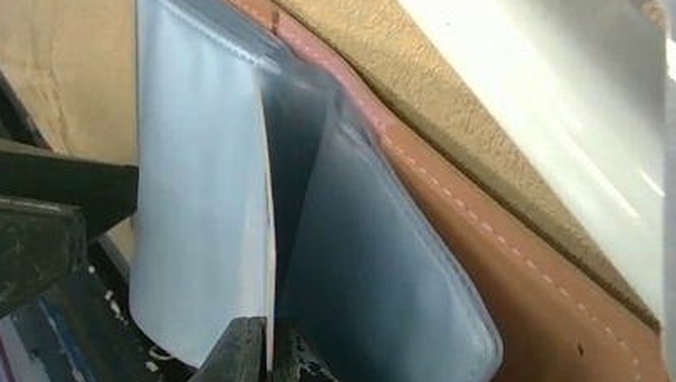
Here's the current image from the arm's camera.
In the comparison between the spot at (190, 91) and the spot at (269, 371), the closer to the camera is the spot at (269, 371).
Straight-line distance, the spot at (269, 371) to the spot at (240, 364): 0.5cm.
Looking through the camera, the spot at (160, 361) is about 25.7cm away.
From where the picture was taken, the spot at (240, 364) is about 10.7cm away.
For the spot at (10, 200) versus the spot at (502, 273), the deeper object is the spot at (10, 200).
